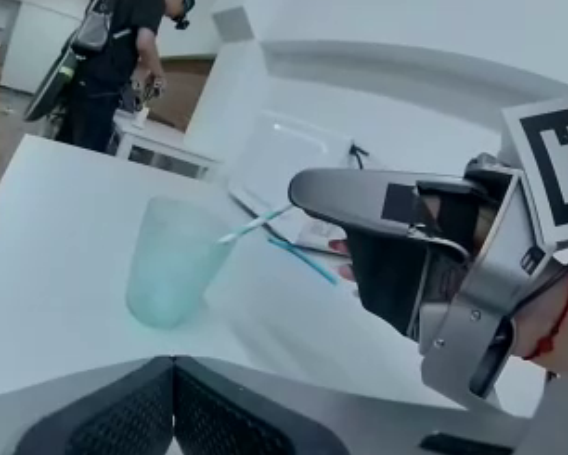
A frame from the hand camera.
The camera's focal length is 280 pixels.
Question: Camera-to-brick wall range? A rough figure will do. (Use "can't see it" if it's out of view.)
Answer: can't see it

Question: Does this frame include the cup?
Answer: yes

